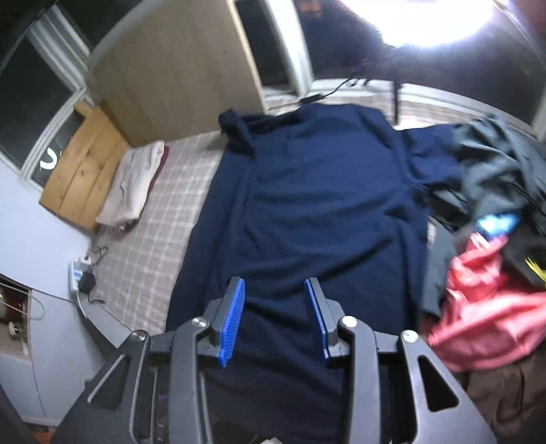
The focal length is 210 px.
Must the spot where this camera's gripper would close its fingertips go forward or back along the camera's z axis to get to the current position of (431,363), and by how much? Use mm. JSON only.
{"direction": "back", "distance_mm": 82}

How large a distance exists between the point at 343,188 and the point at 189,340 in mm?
295

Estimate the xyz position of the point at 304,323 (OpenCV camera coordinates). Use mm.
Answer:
(39, 120, 249)

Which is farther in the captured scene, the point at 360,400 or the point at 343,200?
the point at 343,200

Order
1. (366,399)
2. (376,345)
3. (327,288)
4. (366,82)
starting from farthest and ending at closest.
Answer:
(366,82)
(327,288)
(376,345)
(366,399)

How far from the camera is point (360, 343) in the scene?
0.204 ft

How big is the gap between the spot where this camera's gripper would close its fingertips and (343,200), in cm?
21.1

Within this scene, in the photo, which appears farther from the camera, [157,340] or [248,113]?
[248,113]

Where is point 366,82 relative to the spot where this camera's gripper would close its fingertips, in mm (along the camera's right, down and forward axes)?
(242, -424, 281)

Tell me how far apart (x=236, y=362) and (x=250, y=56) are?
0.532 m

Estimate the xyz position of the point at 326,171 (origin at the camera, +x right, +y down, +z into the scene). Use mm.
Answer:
(85, -94, 323)

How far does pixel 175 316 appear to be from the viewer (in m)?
0.296

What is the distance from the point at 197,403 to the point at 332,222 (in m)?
0.277

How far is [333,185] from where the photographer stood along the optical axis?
310mm

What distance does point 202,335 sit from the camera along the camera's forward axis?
6.9cm

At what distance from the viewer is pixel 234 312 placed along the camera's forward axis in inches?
3.50

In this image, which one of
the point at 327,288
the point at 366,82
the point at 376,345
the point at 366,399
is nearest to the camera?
the point at 366,399

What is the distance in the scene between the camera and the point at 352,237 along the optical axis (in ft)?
0.893

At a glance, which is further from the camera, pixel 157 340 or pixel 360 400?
pixel 157 340

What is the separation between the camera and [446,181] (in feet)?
0.781

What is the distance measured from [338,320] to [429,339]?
0.770ft

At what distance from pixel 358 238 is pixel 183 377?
266 mm

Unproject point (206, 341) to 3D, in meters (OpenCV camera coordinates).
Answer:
(-0.025, 0.042, 0.069)

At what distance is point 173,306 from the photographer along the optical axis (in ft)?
0.999

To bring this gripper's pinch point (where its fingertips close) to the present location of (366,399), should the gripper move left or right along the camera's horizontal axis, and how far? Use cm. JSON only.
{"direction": "right", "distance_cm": 2.4}

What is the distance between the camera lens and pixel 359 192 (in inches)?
11.52

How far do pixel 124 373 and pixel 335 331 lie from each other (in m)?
0.079
